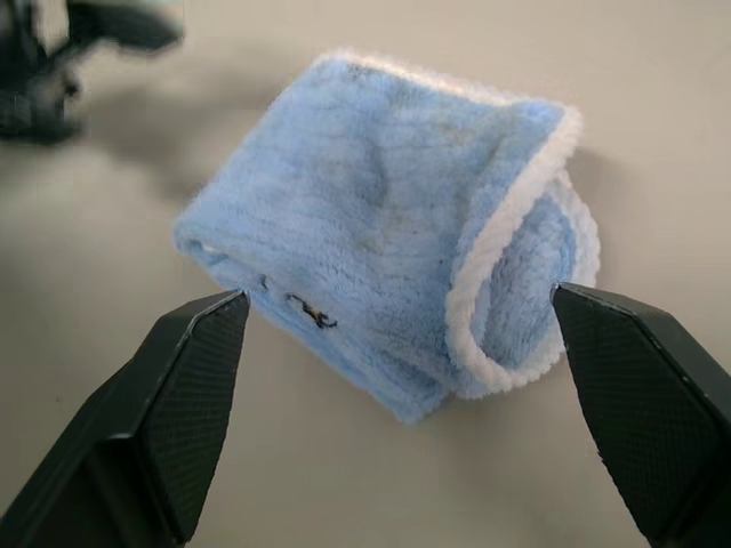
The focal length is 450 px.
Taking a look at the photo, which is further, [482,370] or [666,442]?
[482,370]

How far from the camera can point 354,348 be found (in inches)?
6.50

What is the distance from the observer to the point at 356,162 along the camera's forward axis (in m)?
0.189

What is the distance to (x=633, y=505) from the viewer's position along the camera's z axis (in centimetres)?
7.2

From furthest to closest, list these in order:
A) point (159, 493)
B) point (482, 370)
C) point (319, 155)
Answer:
point (319, 155) > point (482, 370) > point (159, 493)

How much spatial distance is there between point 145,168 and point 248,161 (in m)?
0.094

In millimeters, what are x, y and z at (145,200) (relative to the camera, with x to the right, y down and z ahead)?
(-120, -41, 251)

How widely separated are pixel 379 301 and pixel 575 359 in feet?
0.251

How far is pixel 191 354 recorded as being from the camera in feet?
0.232

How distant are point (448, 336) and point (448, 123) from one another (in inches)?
3.55

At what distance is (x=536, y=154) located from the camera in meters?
0.153

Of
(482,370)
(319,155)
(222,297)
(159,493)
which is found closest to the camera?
(159,493)

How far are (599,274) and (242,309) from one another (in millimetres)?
141

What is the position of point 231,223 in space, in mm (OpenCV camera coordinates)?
(-53, -21, 186)

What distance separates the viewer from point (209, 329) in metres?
0.080

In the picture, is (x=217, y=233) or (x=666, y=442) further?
(x=217, y=233)

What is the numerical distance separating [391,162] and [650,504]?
14.4 cm

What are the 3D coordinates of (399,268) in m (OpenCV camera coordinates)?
(0.014, -0.002, 0.163)

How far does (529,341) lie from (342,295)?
67mm

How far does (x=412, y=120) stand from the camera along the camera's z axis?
0.189 meters

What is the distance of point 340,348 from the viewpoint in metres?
0.169

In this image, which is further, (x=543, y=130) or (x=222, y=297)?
(x=543, y=130)

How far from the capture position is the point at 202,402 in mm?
74
